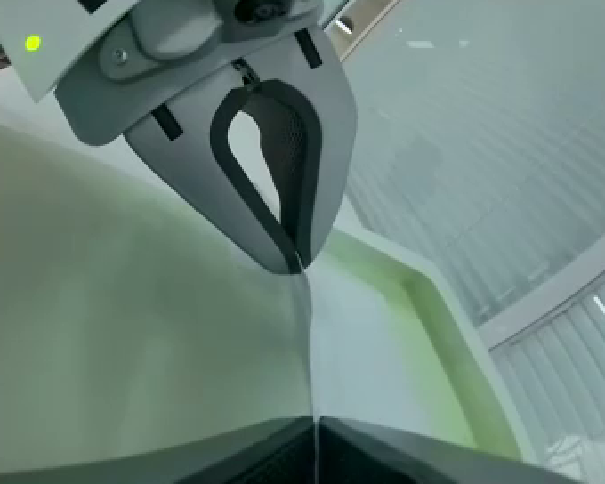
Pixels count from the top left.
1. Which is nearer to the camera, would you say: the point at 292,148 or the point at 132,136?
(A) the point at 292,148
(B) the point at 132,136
(B)
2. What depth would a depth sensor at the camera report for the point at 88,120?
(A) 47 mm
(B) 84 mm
(B)
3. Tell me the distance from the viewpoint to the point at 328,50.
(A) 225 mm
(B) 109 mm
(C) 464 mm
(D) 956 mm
(B)
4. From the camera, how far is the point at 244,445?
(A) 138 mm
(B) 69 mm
(B)
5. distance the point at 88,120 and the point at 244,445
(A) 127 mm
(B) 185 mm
(A)
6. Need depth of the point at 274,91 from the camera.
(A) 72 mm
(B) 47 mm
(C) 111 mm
(C)
